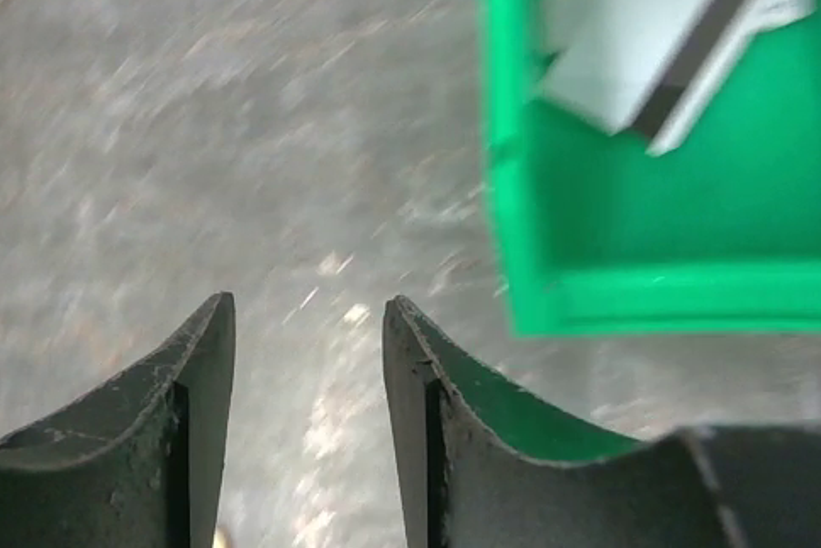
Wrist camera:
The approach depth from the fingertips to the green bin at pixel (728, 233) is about 7.0 cm.
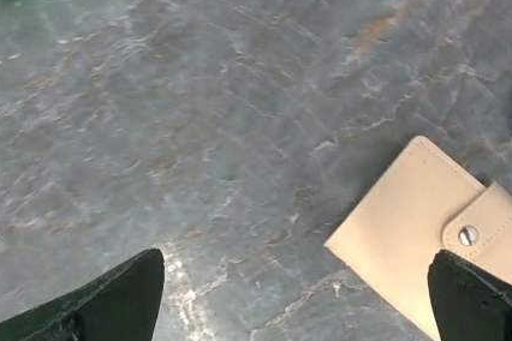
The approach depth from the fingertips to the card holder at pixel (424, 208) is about 6.9 cm.
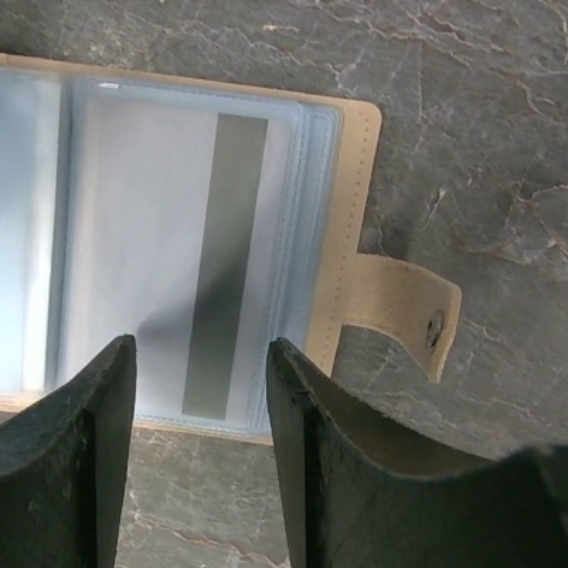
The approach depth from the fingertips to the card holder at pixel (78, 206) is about 3.4 cm.
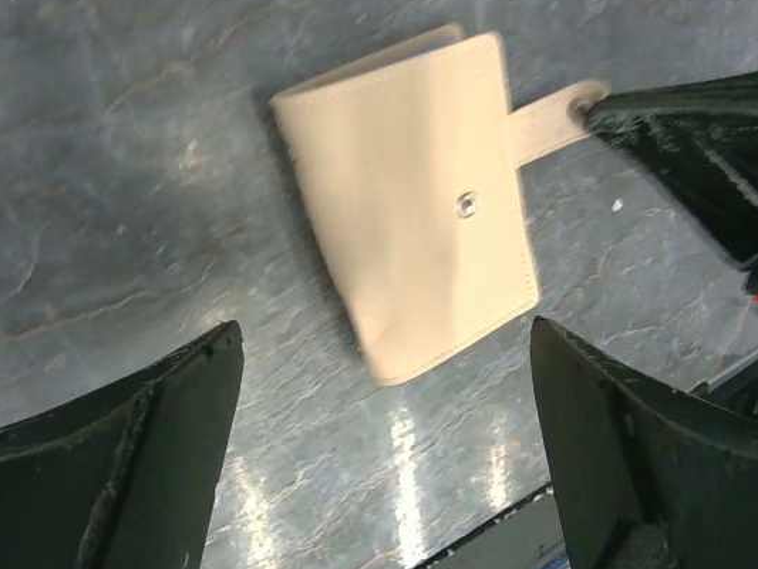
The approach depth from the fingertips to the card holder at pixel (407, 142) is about 5.9 cm.
